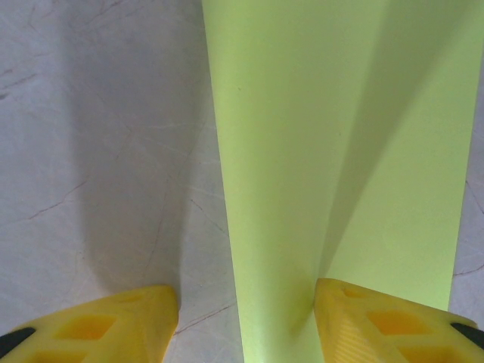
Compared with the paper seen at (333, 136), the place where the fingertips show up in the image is lower.
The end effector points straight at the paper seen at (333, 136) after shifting 0.03 metres right and 0.05 metres up.
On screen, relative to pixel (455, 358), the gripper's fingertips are higher.
